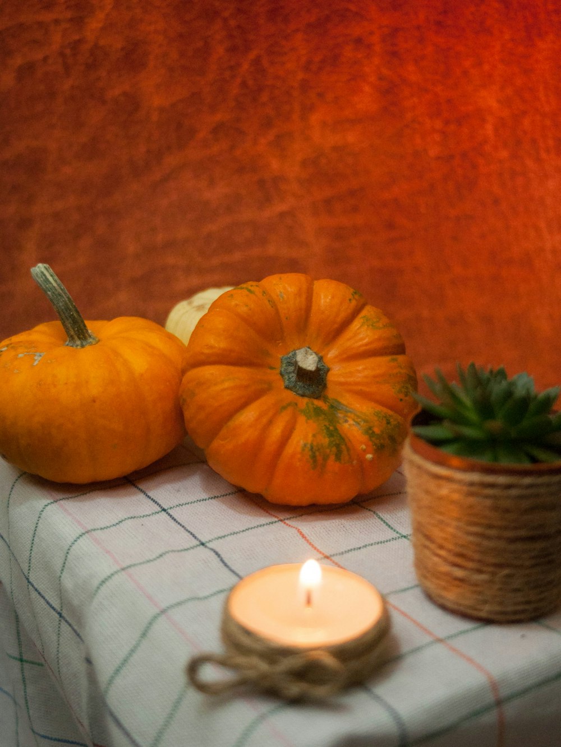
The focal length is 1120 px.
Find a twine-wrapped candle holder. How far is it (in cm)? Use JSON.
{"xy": [290, 659], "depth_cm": 37.1}
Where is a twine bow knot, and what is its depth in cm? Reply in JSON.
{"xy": [275, 673], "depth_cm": 37.1}
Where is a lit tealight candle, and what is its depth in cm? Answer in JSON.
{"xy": [298, 632], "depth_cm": 38.3}
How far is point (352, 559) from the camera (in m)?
0.46
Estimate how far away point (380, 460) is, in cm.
50.0
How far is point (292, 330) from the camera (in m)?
0.52
